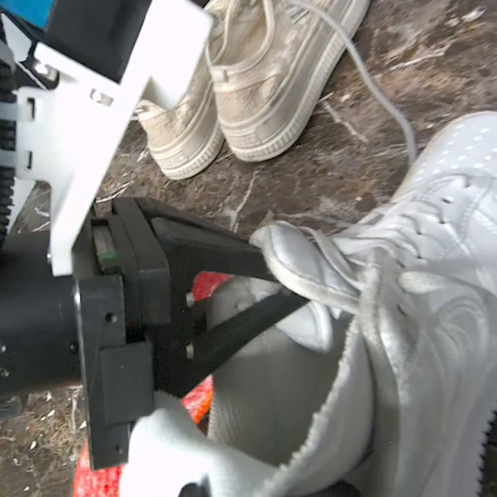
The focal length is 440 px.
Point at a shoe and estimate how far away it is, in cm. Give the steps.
Pixel: (272, 68)
Edge pixels: (227, 10), (333, 67)
Apparent span = √((333 - 227)² + (67 - 10)²) = 120 px
True span ≈ 10.9 cm
Distance = focal length × true span / apparent span = 440 × 10.9 / 120 = 40.0 cm
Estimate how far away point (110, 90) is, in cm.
12.9
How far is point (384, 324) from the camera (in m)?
0.143
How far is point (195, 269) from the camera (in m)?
0.156
